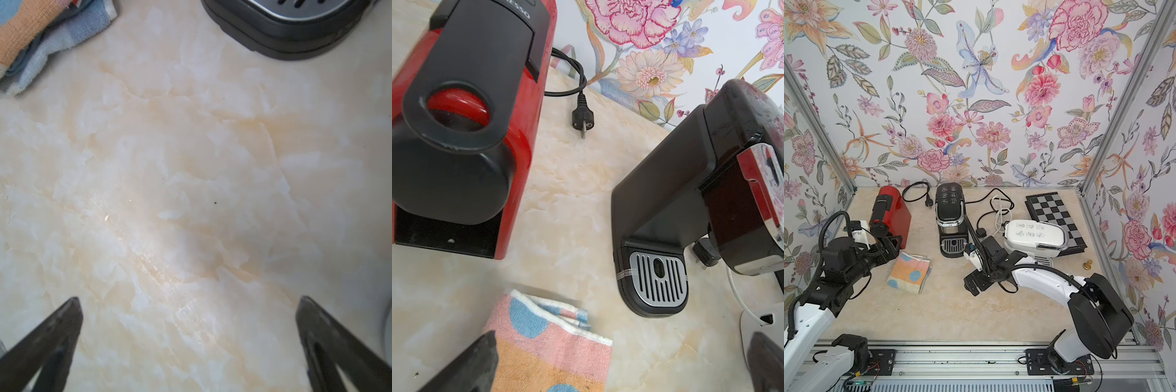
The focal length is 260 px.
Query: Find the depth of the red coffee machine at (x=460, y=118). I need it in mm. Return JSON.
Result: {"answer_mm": 138}
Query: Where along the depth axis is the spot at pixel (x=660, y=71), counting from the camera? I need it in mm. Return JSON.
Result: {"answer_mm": 517}
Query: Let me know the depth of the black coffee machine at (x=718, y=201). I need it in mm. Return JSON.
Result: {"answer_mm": 239}
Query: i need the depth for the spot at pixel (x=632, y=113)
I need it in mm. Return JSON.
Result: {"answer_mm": 557}
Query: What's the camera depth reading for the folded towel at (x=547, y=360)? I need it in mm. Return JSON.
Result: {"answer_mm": 234}
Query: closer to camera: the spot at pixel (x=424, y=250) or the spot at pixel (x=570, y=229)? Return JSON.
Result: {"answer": "spot at pixel (x=424, y=250)"}
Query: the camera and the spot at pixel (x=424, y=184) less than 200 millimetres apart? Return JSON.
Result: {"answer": true}
